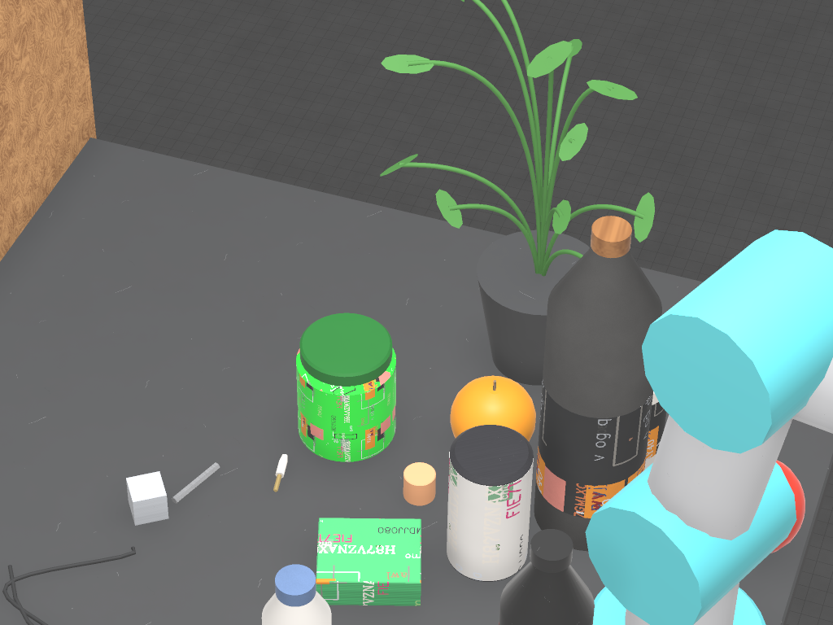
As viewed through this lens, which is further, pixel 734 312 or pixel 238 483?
pixel 238 483

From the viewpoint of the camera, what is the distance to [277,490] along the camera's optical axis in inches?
78.02

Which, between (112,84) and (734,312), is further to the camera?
(112,84)

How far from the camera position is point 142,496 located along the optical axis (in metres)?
1.942

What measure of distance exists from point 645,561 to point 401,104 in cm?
174.5

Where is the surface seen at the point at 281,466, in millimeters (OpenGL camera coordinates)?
(-114, -130, -1997)

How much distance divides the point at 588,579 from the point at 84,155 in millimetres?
712

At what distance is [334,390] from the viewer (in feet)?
6.400

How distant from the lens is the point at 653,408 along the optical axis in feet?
6.420

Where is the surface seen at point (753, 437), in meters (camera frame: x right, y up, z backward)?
(0.222, -0.082, -1.559)

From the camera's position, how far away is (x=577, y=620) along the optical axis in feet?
5.534

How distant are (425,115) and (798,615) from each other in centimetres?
101.0

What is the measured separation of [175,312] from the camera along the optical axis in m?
2.146

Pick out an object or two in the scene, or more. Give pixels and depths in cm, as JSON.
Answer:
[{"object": "can", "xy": [489, 502], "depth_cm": 184.6}, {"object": "plug", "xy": [281, 471], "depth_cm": 199.3}]

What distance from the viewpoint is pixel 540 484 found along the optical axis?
1.929 metres

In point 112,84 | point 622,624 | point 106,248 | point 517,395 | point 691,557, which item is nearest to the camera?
point 691,557

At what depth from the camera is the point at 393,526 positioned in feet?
6.299

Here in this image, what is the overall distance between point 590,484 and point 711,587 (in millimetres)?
210
